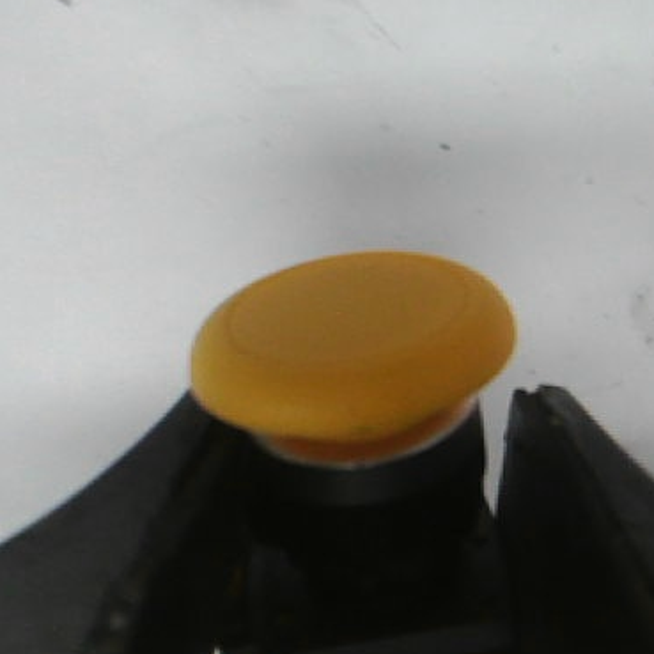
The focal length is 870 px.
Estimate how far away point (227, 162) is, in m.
0.194
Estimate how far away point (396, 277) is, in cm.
12.0
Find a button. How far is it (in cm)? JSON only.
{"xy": [348, 346], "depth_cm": 10.2}
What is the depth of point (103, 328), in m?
0.194
